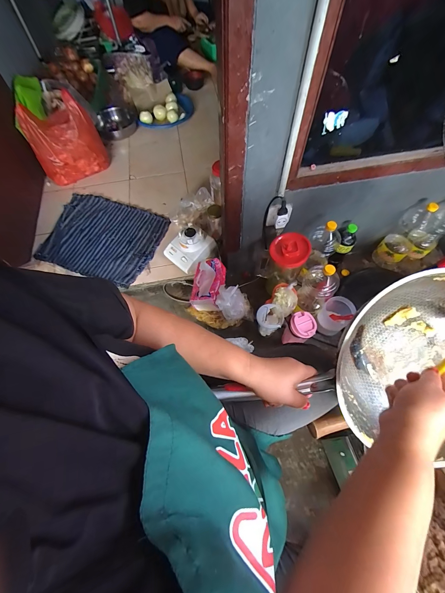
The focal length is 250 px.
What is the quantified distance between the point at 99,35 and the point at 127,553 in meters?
2.09

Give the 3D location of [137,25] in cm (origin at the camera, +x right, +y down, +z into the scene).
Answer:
(-41.4, -132.3, 121.8)

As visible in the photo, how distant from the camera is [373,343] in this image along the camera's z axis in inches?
18.10

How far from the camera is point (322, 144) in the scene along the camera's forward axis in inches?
25.63

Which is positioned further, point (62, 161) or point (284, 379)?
point (62, 161)

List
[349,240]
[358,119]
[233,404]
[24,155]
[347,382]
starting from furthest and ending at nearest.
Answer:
[24,155]
[349,240]
[358,119]
[347,382]
[233,404]

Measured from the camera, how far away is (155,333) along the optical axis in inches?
14.43

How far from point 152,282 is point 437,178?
40.86 inches

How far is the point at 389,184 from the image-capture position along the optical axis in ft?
2.54

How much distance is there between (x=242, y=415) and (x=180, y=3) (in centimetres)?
196.3

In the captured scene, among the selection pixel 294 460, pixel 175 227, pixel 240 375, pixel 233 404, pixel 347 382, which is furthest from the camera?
pixel 175 227

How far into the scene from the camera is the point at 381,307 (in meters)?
0.44

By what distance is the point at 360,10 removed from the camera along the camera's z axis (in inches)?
17.16

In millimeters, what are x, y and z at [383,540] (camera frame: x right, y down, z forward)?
(149, 226, 232)

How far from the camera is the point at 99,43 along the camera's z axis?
4.534 feet

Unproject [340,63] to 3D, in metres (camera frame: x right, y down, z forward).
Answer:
(0.235, -0.463, 0.497)

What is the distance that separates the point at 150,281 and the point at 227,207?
45.9cm

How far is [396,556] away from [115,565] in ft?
0.78

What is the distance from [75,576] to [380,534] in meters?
0.26

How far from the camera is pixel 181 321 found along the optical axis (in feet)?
1.27

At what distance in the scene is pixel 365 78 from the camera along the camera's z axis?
1.825 ft

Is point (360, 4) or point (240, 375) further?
point (360, 4)

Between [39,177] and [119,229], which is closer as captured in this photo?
[119,229]
